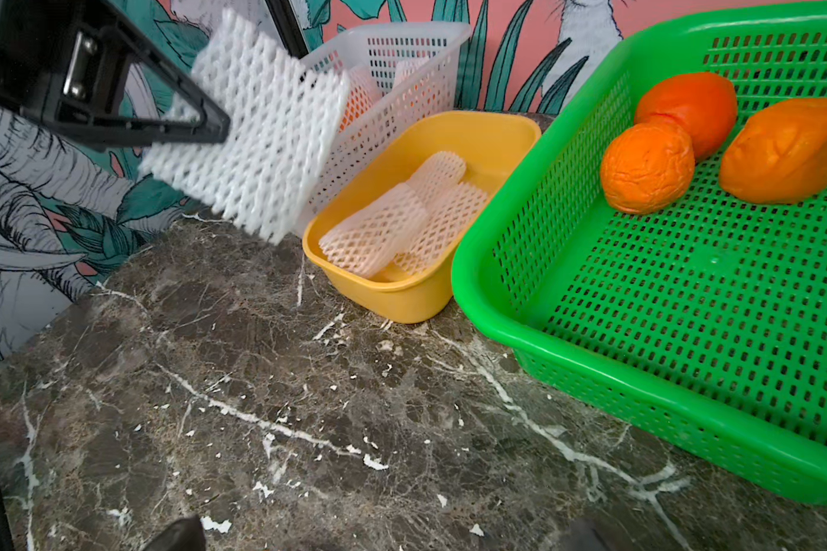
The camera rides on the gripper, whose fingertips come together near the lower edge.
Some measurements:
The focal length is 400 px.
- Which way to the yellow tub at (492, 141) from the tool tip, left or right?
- Right
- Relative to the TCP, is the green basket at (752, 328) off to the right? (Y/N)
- Y
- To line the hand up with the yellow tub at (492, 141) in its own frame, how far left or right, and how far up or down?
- Right 4.7 in / up 1.8 in
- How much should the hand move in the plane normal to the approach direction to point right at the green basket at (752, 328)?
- Right 10.0 in / down 1.8 in
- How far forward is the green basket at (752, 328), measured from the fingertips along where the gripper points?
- 7.1 in
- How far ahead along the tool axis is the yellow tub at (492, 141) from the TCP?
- 16.4 in
